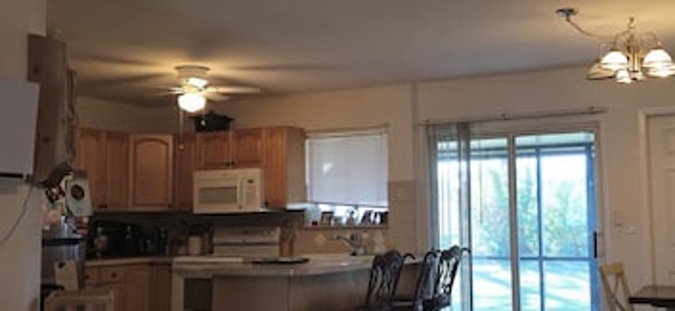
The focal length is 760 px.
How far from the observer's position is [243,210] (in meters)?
6.93

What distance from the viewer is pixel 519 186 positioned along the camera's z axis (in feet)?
20.3

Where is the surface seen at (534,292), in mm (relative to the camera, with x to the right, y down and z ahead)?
(1651, 1153, 6243)

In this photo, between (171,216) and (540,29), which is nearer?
(540,29)

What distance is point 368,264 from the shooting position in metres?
5.33

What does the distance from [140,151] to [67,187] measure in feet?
3.97

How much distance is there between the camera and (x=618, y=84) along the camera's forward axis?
567 centimetres

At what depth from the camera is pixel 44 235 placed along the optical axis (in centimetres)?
513

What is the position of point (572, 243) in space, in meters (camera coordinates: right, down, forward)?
(1.92, 0.72, 6.07)

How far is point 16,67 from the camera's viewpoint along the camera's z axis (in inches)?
134

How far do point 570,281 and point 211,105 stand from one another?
3.79 meters

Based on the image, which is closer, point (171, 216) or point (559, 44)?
point (559, 44)

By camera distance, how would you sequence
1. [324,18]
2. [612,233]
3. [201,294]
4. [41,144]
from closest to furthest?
[41,144], [324,18], [612,233], [201,294]

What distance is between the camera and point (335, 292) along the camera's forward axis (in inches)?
208

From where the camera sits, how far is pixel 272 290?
4.81 m

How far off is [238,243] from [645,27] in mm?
4185

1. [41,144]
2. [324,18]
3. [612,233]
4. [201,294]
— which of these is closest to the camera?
[41,144]

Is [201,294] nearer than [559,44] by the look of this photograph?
No

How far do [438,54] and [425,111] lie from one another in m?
1.13

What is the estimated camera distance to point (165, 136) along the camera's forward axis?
7.50 metres

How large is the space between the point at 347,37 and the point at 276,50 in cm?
61

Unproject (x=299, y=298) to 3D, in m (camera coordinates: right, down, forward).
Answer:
(-0.24, 0.91, 4.87)

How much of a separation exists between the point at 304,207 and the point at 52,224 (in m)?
2.41
